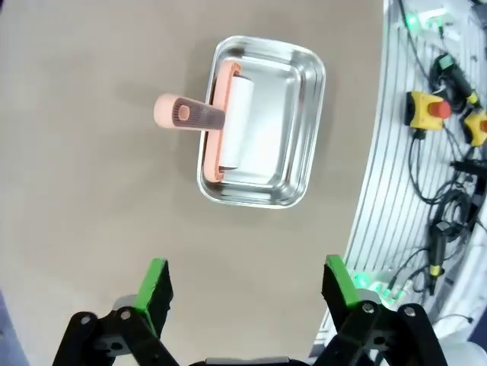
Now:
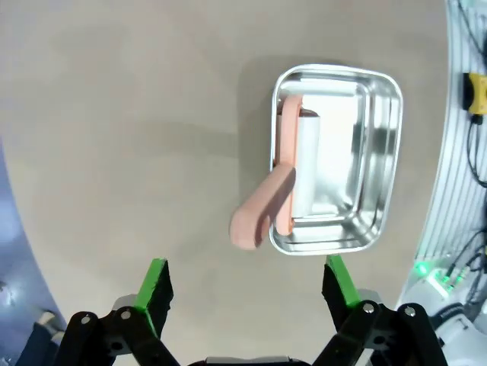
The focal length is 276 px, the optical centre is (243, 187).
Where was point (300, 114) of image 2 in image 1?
[234, 74]
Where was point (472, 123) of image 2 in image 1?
[414, 138]
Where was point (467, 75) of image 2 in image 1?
[410, 93]
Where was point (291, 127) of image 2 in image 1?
[224, 82]
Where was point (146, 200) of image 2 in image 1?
[95, 146]
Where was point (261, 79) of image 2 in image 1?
[210, 54]
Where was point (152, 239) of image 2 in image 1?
[93, 187]
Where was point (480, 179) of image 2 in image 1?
[423, 196]
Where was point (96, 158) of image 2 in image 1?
[61, 102]
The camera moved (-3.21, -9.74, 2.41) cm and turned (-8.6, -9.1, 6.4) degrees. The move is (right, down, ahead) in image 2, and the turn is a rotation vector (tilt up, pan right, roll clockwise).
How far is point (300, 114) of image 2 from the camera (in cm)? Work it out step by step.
Match in image 1: (234, 74)
Lens distortion: too large to triangulate
Depth ~ 23.9 cm
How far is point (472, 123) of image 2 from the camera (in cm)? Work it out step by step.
Match in image 1: (414, 138)
Lens distortion: too large to triangulate
Depth ~ 43.2 cm
